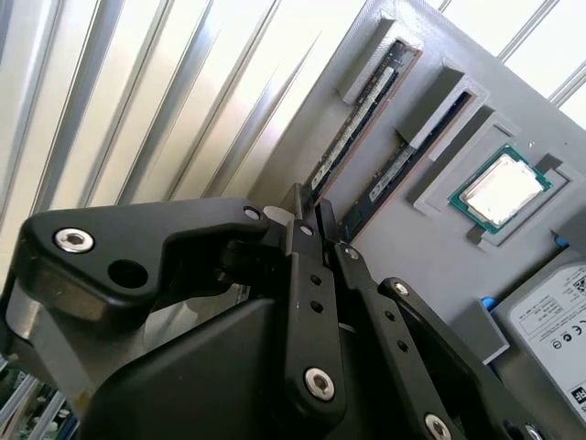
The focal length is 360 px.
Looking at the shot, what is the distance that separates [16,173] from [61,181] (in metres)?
0.025

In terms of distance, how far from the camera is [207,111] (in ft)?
0.596

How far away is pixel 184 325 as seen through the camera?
255 millimetres

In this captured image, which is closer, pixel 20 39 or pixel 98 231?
pixel 98 231

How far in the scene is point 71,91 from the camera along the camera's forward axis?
0.178 m

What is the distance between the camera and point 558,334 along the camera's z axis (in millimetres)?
190

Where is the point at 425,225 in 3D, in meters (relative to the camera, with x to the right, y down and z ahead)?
(0.076, 0.004, 0.207)

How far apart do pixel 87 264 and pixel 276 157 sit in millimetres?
137

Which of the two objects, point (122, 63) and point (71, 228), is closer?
point (71, 228)

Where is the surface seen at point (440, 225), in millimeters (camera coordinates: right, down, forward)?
(85, 3, 206)

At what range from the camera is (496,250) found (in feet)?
0.663

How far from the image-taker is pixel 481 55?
16.3 cm

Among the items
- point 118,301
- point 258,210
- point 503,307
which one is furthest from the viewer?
point 503,307

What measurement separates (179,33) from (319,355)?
6.18 inches

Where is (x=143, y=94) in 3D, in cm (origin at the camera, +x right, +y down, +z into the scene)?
(-7.4, -6.2, 17.8)

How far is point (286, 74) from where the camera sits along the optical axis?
172 mm

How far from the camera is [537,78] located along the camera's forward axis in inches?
6.78

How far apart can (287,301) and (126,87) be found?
14.9 cm

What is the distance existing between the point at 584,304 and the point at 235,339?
0.655ft

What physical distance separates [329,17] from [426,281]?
16.0cm

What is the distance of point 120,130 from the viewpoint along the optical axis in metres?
0.187

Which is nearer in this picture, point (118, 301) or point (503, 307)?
point (118, 301)

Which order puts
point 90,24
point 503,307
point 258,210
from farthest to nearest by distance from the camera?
point 503,307
point 90,24
point 258,210
